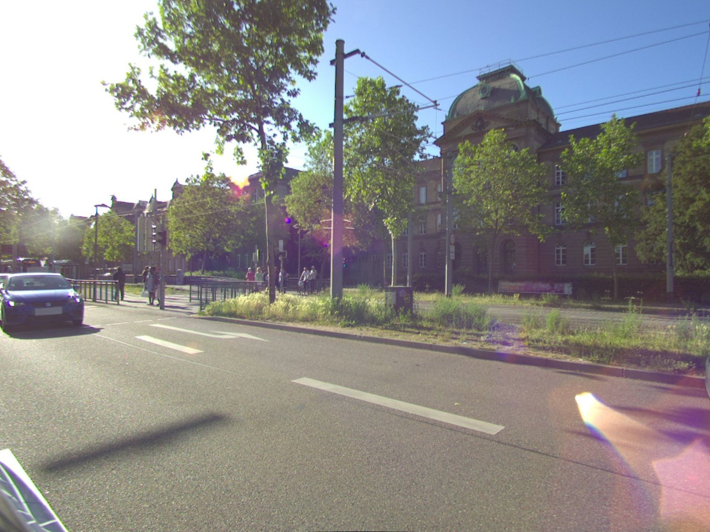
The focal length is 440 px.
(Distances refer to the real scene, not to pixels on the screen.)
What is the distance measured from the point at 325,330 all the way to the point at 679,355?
6429mm

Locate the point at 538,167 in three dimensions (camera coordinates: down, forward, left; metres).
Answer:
(-6.36, 29.21, -12.24)

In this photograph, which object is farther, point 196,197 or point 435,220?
point 435,220

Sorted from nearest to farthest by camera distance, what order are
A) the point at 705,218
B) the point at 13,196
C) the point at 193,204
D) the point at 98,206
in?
the point at 98,206
the point at 705,218
the point at 13,196
the point at 193,204

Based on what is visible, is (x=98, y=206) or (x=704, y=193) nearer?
(x=98, y=206)

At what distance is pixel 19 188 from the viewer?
1776 inches

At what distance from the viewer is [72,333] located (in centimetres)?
1090

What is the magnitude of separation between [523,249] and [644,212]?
12575 mm

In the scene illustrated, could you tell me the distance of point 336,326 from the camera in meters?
10.5

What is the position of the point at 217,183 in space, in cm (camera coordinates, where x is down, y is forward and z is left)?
(-1056, 5869, 1805)

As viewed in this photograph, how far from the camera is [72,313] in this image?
40.3 feet

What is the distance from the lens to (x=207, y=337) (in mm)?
9887

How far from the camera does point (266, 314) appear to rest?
40.4 feet

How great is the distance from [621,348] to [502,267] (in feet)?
156

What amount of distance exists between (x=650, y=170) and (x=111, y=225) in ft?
200

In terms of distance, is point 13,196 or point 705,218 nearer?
point 705,218

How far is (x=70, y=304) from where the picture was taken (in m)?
12.2

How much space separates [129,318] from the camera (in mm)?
13958

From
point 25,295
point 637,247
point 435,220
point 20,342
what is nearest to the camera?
point 20,342

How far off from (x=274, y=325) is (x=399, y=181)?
15.5 metres

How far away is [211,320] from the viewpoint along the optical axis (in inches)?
497

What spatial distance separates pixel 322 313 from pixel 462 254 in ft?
152

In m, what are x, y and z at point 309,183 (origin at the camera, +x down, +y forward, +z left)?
(-7.49, 41.24, 4.23)
